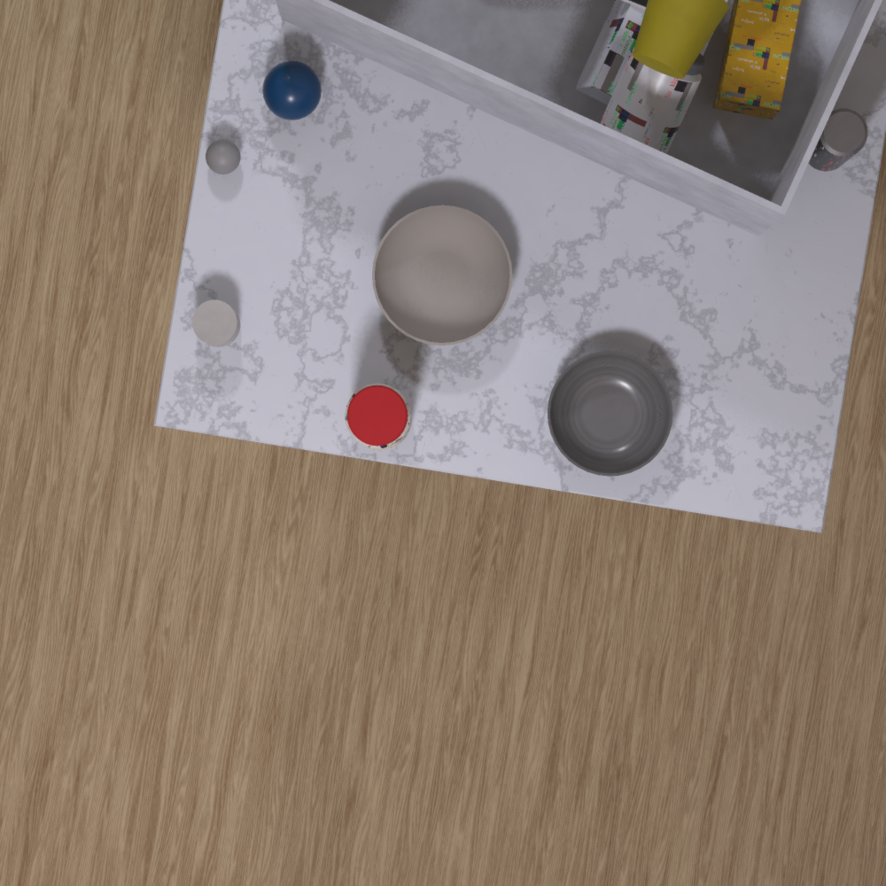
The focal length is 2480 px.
Prompt: Camera distance of the ball near [222, 157] in cm? Leave out the unit.
Response: 280

Prompt: Who is nearer to the camera, the point at [225, 494] or the bowl near [442, 275]?
Response: bowl near [442, 275]

Prompt: Please compare the point at [79, 419] and the point at [462, 243] and say which is nearer to the camera.
Response: point at [462, 243]

Prompt: The jar near [651, 103] from the bowl near [442, 275], distance in cm? Leave out the unit.
Response: 32

Prompt: So how far away from us is the jar near [651, 103] in this picture in cm? Leave out the unit.
Response: 270

Prompt: which is deeper the point at [292, 110] or the point at [51, 708]
Response: point at [51, 708]

